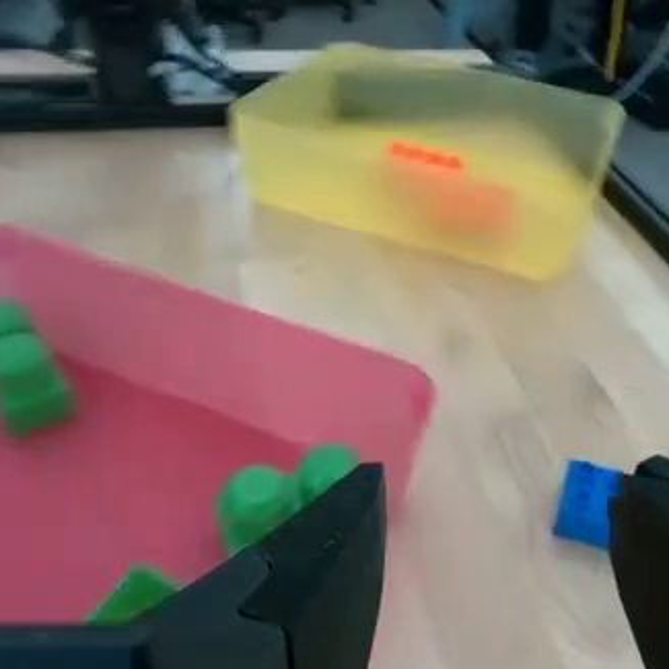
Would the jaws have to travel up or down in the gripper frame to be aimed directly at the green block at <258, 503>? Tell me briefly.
Go down.

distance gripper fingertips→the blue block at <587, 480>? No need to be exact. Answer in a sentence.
The distance separating the blue block at <587, 480> from the fingertips is 8 inches.

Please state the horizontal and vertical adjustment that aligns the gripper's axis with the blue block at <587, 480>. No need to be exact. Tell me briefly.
Move 2 inches right and 4 inches down.

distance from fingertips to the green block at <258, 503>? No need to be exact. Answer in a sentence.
The green block at <258, 503> is located 7 inches from the end effector's fingertips.

